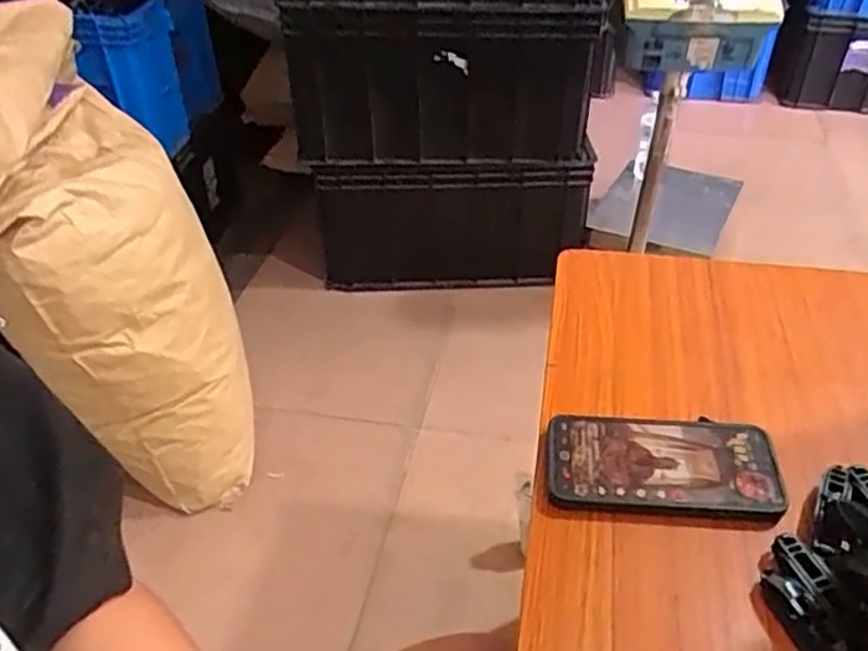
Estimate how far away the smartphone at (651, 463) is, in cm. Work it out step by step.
Opposite edges: (543, 460), (782, 476)
Physical size parallel to the image plane ≈ 16.8 cm
Size in pixels = √((782 - 543)² + (476 - 460)²) = 240 px
Focal length ≈ 740 px
Depth = focal length × physical size / size in pixels = 740 × 16.8 / 240 = 51.8 cm
